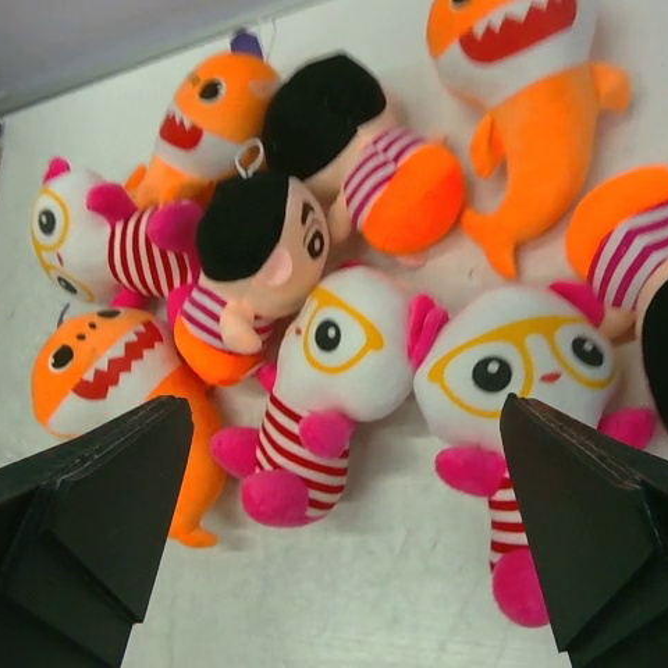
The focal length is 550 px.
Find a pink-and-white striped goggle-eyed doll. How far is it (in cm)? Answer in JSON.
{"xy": [351, 348], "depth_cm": 33.3}
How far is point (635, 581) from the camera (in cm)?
8.2
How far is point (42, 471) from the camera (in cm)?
9.0
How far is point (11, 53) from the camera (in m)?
0.67
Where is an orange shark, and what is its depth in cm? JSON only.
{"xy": [511, 56], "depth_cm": 36.0}
